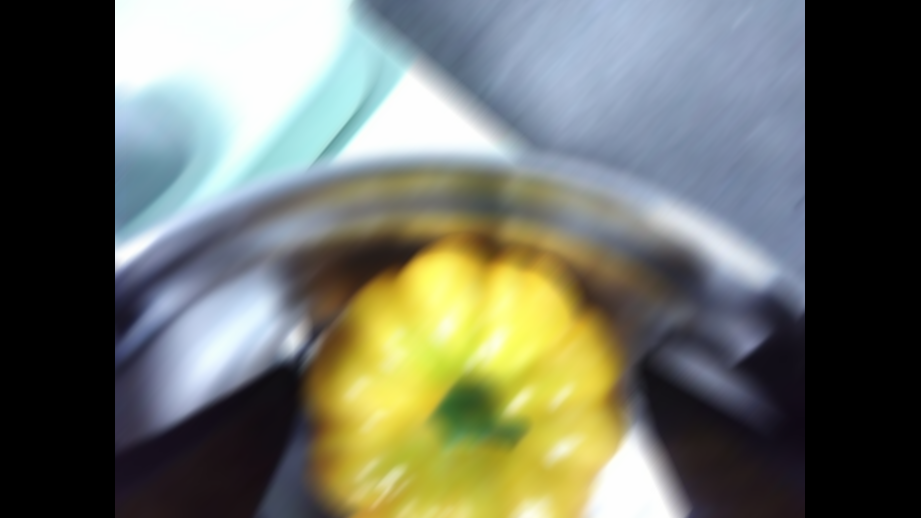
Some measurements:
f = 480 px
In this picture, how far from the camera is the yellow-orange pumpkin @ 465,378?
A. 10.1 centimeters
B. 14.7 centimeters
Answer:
A
